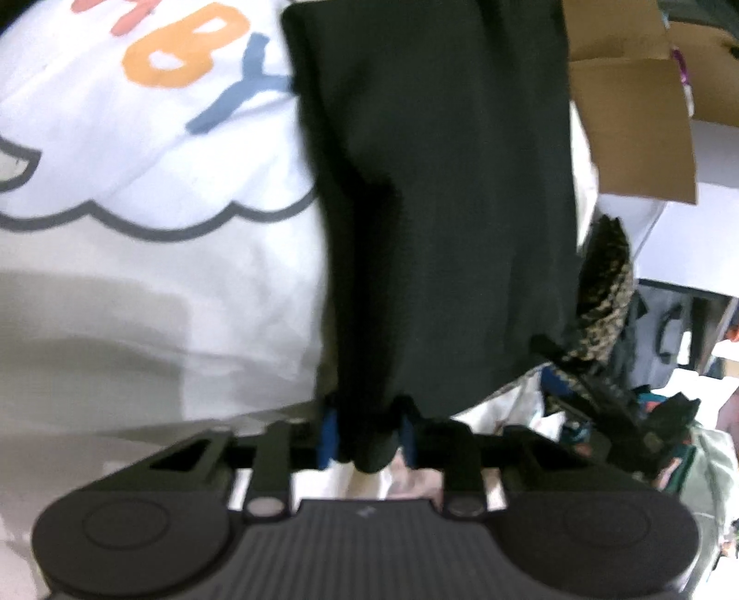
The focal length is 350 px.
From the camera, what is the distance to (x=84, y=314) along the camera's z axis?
2.96 inches

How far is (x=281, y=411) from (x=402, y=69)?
16.0 centimetres

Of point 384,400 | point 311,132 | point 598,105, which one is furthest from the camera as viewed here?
point 598,105

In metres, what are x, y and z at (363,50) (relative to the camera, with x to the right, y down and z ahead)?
(-0.002, -0.108, 0.104)

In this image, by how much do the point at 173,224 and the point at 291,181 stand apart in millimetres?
48

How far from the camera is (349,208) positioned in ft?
0.44

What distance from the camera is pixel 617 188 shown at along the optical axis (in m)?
0.40

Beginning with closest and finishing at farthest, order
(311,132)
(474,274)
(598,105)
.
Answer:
(311,132) → (474,274) → (598,105)

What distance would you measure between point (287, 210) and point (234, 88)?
50 mm

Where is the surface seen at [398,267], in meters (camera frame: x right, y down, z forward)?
(0.012, -0.022, 0.136)

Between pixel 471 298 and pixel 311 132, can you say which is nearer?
pixel 311 132

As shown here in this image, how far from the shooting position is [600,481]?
0.06 metres

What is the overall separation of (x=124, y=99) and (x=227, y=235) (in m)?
0.06

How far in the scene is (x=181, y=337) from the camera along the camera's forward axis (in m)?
0.10

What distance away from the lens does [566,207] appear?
275 mm

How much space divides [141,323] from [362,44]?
131 mm

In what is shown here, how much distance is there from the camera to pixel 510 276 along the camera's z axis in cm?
23.3

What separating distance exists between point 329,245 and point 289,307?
3.0 centimetres

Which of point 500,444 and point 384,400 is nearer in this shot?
point 500,444

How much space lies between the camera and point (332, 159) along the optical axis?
123 mm

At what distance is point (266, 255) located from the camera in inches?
4.67

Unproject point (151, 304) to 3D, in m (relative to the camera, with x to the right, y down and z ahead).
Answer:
(-0.068, -0.005, 0.092)
